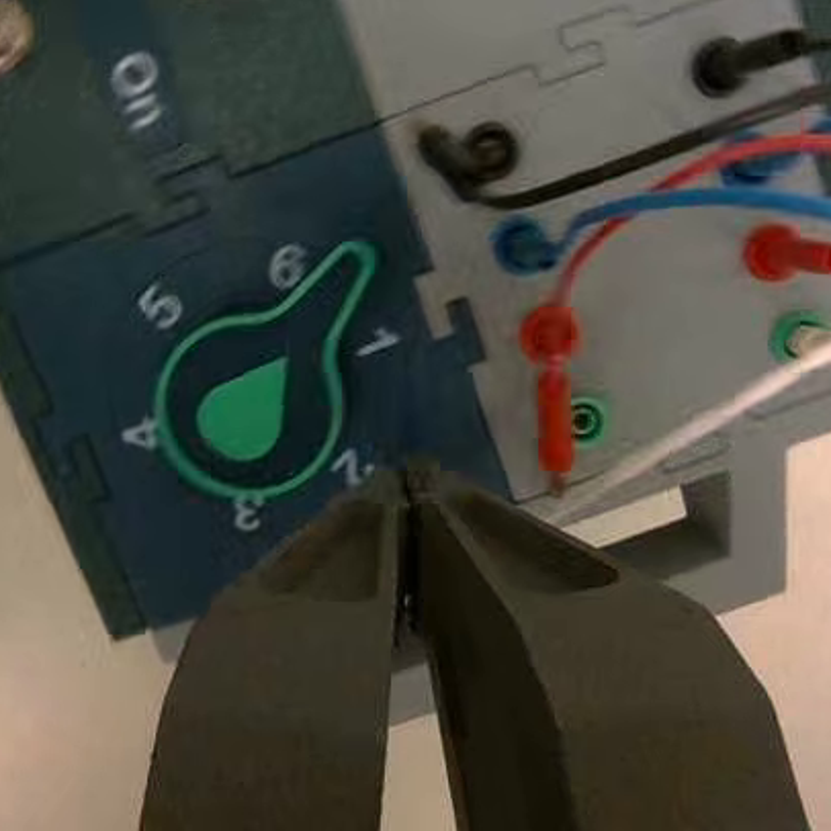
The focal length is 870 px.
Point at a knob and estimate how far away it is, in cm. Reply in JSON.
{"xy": [258, 394], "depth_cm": 19.2}
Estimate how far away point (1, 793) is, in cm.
32.8
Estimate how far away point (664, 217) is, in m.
0.206
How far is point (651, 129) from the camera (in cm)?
20.3
